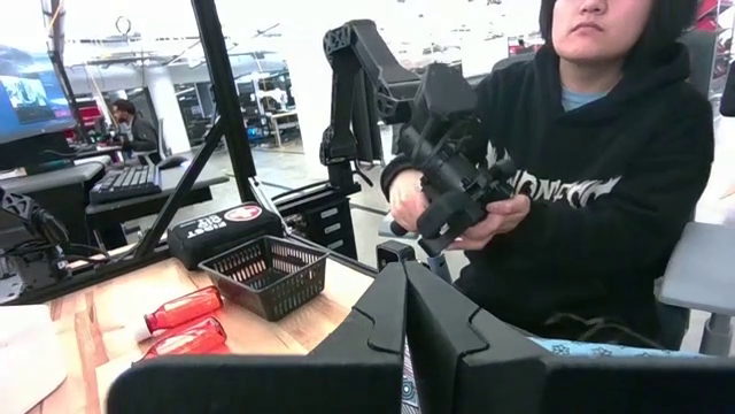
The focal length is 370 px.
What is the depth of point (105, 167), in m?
1.225
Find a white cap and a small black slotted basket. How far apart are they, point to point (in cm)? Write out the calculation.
White cap: pixel (139, 327), depth ≈ 47.6 cm
Small black slotted basket: pixel (267, 274), depth ≈ 57.8 cm
Offset across the image ≈ 14.7 cm
Depth offset = 57.8 - 47.6 = 10.2 cm
Distance = sqrt(offset across the image^2 + depth offset^2) = sqrt(14.7^2 + 10.2^2) = 17.9 cm
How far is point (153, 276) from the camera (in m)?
0.624
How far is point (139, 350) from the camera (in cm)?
43.3
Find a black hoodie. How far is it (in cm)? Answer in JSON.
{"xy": [613, 156], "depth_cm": 48.5}
